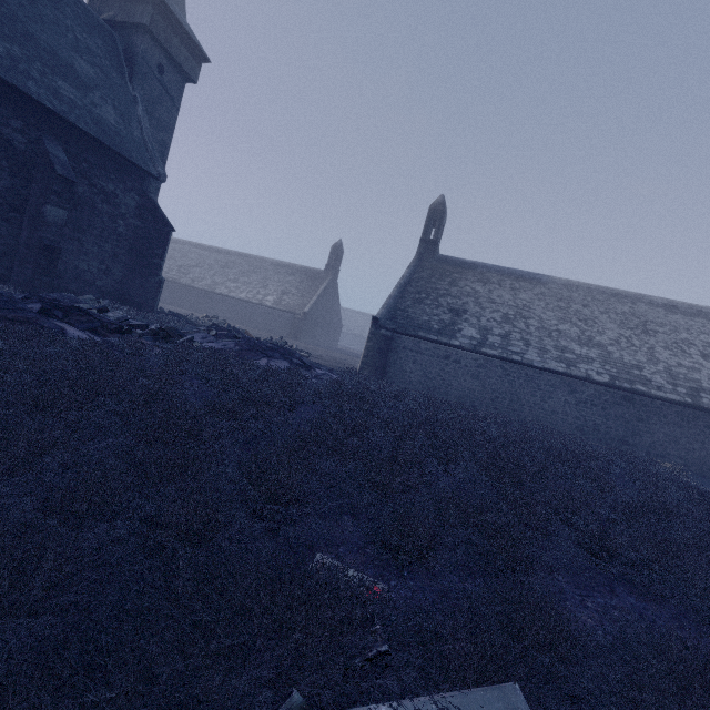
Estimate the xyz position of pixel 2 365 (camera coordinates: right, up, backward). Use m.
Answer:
(-4.59, -0.14, -4.62)

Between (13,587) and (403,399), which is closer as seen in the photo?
(13,587)

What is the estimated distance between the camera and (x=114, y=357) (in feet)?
20.6

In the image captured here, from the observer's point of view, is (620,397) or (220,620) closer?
(220,620)

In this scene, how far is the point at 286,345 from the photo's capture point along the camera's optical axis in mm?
21484

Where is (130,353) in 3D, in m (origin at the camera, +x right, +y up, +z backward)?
(-5.50, 0.04, -8.69)

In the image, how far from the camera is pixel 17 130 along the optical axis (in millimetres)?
12172

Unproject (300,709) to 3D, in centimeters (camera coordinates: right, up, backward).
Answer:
(-22, -140, -140)

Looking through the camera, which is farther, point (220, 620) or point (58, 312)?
point (58, 312)

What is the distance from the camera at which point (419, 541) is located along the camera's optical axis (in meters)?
3.24

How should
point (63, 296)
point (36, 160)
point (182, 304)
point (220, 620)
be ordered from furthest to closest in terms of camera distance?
point (182, 304)
point (36, 160)
point (63, 296)
point (220, 620)

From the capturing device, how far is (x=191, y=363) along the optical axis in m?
8.07

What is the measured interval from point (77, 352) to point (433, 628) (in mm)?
7120

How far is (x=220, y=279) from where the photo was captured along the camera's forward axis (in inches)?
1673

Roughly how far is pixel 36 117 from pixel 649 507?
20490 millimetres

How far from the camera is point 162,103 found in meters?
19.4

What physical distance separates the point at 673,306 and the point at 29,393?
28.9 meters

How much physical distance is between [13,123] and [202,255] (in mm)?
36215

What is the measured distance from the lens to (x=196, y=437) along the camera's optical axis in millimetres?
3695

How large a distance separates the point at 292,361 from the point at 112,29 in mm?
19854

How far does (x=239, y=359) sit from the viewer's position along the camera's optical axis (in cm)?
1044

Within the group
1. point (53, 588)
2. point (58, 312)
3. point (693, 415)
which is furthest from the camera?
point (693, 415)

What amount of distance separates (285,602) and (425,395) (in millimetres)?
12342
